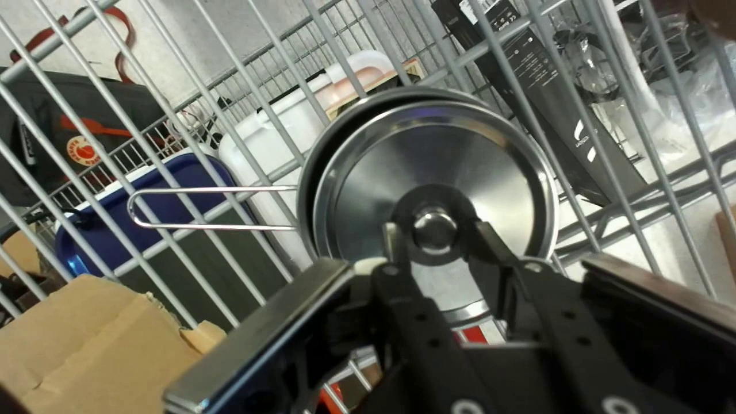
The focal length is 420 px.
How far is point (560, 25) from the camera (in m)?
0.711
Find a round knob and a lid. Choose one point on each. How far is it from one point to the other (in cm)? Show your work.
Round knob: pixel (435, 226), depth ≈ 17.0 cm
Lid: pixel (438, 165), depth ≈ 18.0 cm
Offset across the image ≈ 2.6 cm
Depth offset = 18.0 − 17.0 = 1.0 cm
Total distance = √(offset across the image² + depth offset²) = √(2.6² + 1.0²) = 2.8 cm
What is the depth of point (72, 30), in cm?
19.0
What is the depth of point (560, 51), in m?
0.716
